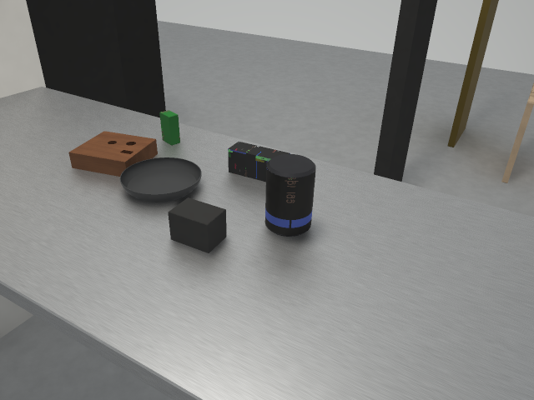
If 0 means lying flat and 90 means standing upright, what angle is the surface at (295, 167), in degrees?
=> ~0°
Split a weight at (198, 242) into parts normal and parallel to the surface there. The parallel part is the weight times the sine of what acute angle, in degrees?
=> ~90°
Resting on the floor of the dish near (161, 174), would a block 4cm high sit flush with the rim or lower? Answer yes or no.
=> no
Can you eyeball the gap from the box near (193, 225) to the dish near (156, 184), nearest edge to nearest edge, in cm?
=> ~7cm
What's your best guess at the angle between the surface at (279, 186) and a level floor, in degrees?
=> ~90°
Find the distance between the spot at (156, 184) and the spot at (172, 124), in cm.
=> ~19cm
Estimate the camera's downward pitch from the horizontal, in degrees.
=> ~31°
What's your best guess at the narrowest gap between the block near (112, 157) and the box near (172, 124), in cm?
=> ~5cm
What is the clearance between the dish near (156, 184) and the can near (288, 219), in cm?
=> ~15cm
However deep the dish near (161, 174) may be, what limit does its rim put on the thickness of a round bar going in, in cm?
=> ~14cm
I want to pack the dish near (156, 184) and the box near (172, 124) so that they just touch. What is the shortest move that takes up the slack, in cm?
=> ~11cm
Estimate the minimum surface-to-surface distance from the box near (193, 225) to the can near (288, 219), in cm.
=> ~7cm
